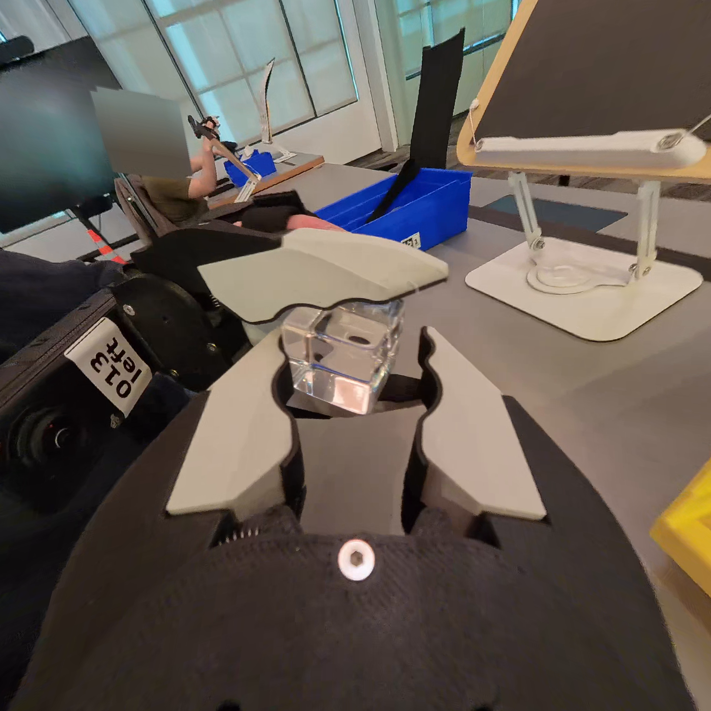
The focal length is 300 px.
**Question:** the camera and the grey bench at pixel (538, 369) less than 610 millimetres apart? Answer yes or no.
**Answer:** Yes.

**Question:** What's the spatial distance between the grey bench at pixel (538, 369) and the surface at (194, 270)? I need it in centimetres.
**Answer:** I get 33.2 centimetres.

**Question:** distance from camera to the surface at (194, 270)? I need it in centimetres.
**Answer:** The surface at (194, 270) sits about 11.9 centimetres away.

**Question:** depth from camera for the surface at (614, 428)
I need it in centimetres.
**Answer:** Roughly 25.4 centimetres.

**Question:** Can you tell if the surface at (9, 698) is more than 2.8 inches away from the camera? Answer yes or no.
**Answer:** Yes.

